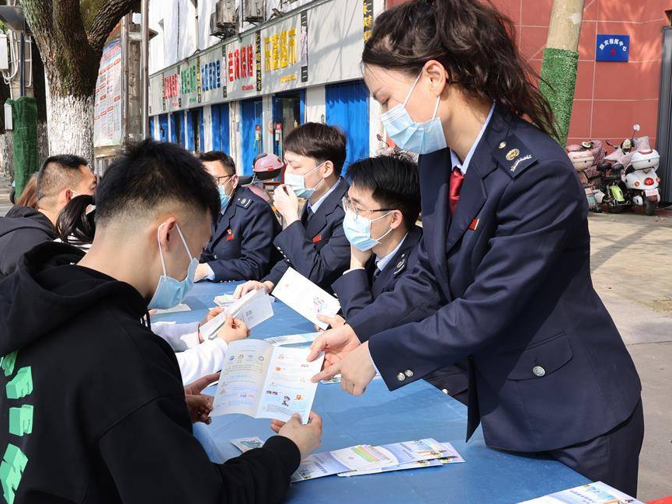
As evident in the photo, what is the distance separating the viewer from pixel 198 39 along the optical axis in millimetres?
21521

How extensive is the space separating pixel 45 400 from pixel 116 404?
148 mm

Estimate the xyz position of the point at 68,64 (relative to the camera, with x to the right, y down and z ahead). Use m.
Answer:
(-2.43, -1.71, 6.94)

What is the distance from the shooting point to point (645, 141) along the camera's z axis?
1232cm

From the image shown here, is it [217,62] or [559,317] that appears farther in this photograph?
[217,62]

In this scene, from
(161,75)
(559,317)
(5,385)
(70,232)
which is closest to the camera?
(5,385)

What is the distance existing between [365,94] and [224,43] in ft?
25.9

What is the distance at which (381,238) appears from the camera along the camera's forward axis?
11.5ft

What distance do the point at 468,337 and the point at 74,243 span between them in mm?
2314

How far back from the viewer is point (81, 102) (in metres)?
7.13

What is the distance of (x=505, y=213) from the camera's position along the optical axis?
1889 mm

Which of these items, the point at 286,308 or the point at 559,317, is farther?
the point at 286,308

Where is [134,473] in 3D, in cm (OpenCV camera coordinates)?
(-39, 43, 147)

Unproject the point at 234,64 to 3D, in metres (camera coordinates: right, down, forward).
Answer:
(-2.39, -4.41, 18.03)

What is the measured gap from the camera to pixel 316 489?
187 centimetres

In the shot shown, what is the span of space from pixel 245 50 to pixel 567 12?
12.1 metres

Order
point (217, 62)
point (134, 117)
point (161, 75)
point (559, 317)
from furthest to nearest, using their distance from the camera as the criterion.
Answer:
1. point (161, 75)
2. point (217, 62)
3. point (134, 117)
4. point (559, 317)

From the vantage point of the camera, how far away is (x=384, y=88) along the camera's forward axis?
214 centimetres

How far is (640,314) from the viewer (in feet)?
22.3

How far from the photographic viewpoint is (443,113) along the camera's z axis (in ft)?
6.81

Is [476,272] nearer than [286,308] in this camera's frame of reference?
Yes

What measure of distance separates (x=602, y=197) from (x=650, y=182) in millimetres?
799

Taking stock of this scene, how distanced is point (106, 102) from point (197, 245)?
730cm
